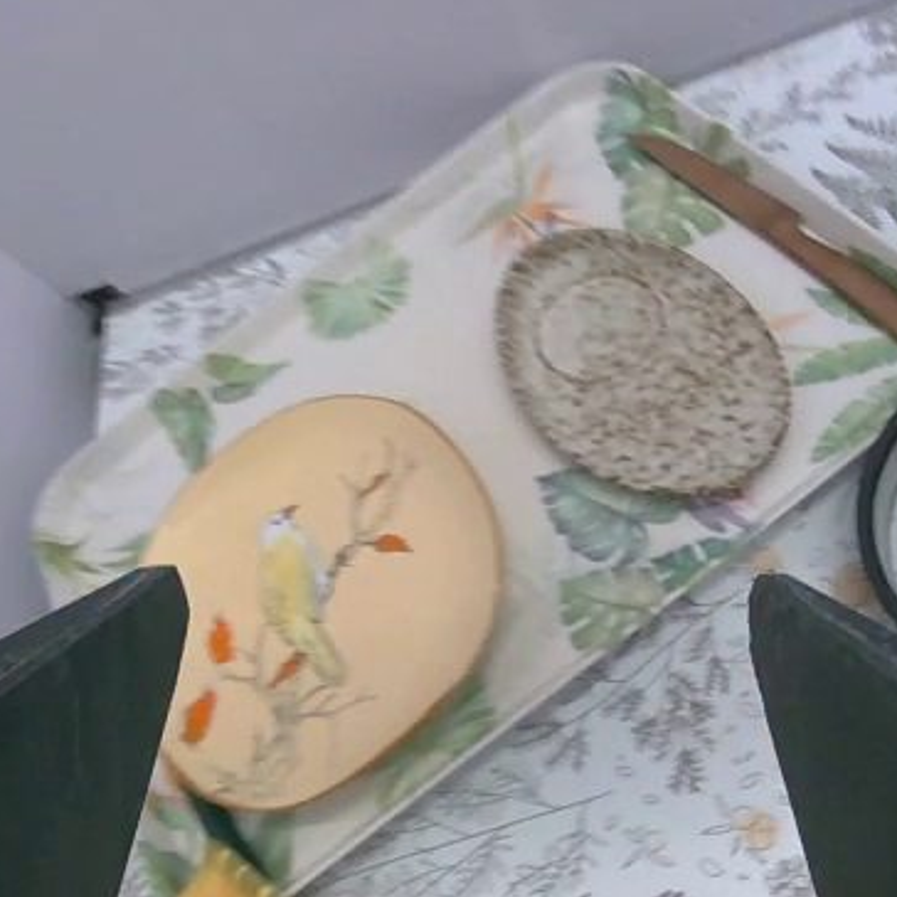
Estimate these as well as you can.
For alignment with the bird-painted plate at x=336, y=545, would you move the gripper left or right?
Left.
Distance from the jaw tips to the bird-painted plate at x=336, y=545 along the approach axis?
~19.7 cm.
